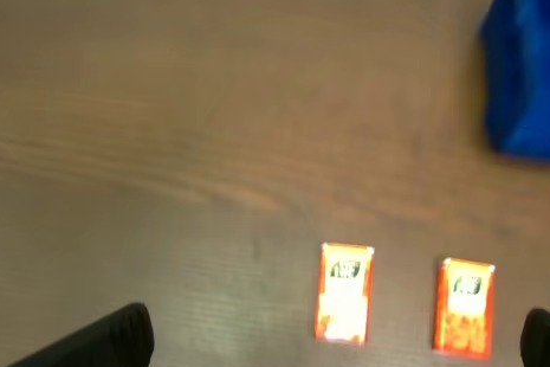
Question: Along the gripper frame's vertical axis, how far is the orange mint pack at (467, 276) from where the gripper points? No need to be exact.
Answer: 10 cm down

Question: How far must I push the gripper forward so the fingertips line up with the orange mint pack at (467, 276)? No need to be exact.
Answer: about 15 cm

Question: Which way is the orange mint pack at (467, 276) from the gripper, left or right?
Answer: right

